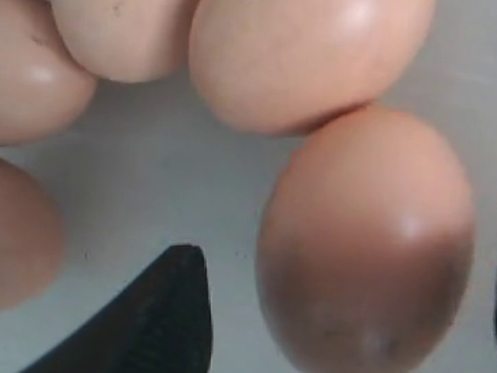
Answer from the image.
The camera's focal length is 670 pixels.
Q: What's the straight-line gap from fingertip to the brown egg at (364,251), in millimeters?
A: 12mm
